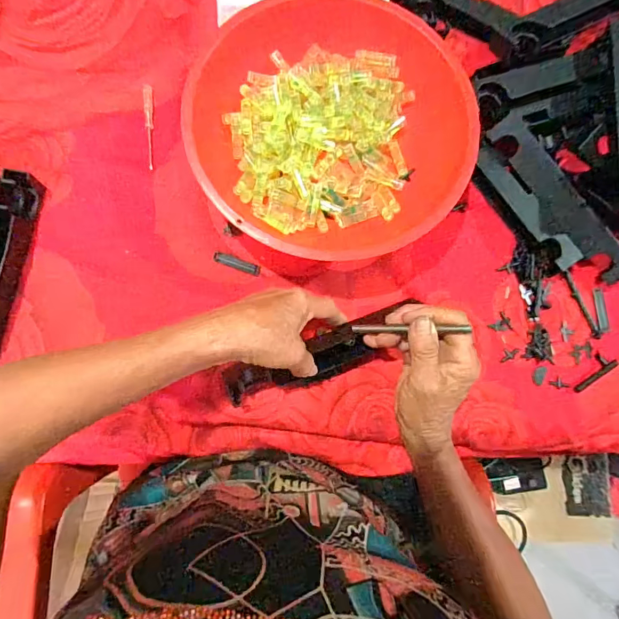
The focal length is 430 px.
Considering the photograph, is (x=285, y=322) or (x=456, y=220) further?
(x=456, y=220)

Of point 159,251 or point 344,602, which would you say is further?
point 159,251

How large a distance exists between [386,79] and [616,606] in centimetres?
110.6

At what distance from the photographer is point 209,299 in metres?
0.396

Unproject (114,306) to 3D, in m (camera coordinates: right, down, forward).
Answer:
(-0.180, -0.003, 0.385)

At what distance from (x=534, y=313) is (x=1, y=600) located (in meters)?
0.552

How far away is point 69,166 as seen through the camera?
40.6 cm

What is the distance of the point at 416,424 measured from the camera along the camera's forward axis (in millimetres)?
350

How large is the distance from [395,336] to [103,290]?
268mm

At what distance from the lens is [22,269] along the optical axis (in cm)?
38.0

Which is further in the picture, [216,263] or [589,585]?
[589,585]

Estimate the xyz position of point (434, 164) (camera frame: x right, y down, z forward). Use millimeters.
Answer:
(117, -137, 408)

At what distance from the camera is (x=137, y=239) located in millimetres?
400

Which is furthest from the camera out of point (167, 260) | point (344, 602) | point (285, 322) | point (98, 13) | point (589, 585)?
point (589, 585)

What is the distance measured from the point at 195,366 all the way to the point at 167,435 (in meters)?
0.141

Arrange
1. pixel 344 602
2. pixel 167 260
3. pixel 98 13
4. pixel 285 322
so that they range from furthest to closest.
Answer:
1. pixel 98 13
2. pixel 167 260
3. pixel 285 322
4. pixel 344 602

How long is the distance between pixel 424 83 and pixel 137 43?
0.979ft

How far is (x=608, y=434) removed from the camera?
436 millimetres

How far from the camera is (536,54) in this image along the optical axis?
44.8 cm

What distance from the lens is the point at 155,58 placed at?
0.439 meters

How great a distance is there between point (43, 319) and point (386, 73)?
400 mm

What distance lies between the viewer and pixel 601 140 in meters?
0.423

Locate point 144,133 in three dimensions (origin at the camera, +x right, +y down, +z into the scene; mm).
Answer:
(-165, -175, 419)
